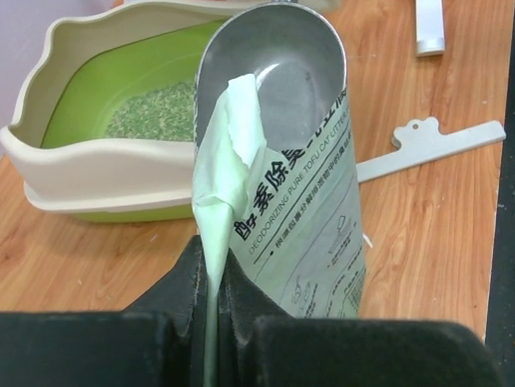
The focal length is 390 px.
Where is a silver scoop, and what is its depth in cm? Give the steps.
Pixel: (280, 41)
Endpoints: (203, 55), (343, 55)
Apparent size = 343 - 203 = 140 px
Actual size ≈ 7.2 cm
Distance = focal length * actual size / apparent size = 390 * 7.2 / 140 = 20.1 cm
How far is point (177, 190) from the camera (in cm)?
38.1
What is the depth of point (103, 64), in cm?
57.6
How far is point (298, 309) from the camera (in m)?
0.204
